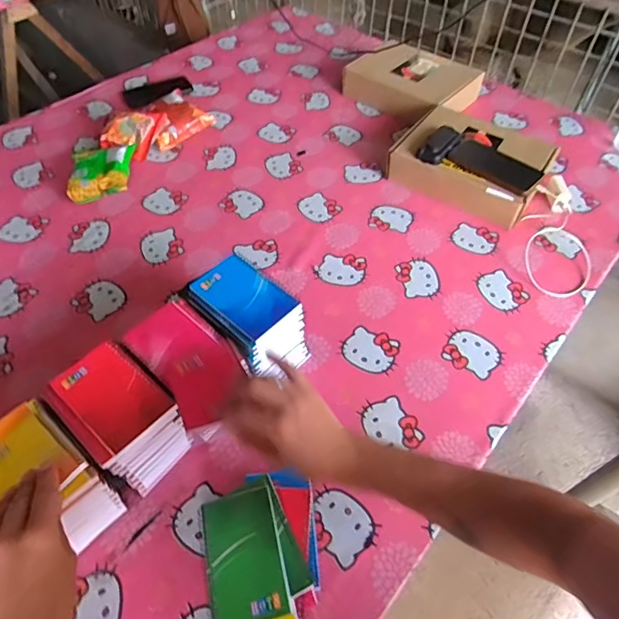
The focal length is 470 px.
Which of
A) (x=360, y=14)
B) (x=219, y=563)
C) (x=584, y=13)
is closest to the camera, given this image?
(x=219, y=563)

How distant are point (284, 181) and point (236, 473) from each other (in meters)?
0.616

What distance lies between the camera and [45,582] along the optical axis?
36.2 centimetres

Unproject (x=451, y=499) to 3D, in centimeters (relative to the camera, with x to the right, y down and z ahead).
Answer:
(13.4, 17.9, 44.5)

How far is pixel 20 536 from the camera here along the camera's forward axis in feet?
1.213

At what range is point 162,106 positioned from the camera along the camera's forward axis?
1061 millimetres

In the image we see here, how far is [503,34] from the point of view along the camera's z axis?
1.208m

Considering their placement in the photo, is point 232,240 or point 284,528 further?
point 232,240

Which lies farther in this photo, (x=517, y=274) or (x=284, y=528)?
(x=517, y=274)

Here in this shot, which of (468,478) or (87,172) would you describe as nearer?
(468,478)

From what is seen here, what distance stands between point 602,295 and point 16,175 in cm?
164.3

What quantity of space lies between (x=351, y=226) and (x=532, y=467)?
1224 mm

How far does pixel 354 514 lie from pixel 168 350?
0.309m

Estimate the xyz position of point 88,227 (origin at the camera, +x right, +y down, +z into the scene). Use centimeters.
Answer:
(-42.6, -15.9, 90.6)

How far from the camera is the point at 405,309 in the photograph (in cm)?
78.1

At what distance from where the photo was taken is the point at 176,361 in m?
0.570

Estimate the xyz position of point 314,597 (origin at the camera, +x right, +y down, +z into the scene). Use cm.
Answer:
(0.5, 32.1, 53.2)

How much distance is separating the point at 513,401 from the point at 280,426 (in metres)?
0.403

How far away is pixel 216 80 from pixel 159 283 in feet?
2.381

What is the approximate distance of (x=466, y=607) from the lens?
4.414 feet

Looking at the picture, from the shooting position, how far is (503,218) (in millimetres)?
890

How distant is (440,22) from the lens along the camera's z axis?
50.89 inches

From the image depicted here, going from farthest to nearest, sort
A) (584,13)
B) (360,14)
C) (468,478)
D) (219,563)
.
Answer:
(360,14) > (584,13) > (219,563) > (468,478)
